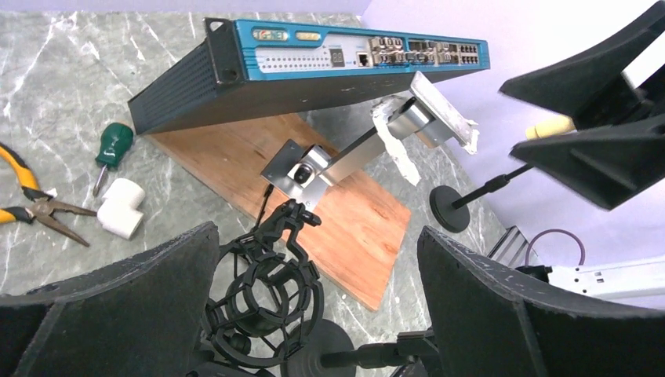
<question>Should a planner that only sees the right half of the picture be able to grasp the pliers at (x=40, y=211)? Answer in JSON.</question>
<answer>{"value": "no"}</answer>
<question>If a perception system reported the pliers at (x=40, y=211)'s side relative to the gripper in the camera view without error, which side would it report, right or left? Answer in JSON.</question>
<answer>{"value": "left"}</answer>
